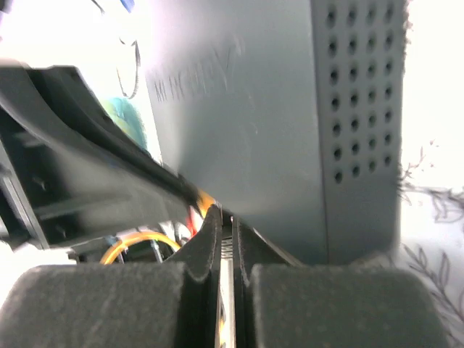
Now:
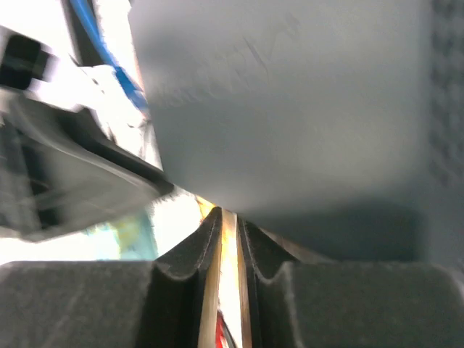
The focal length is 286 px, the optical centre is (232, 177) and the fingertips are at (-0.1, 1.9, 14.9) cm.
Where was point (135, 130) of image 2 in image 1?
[129, 48]
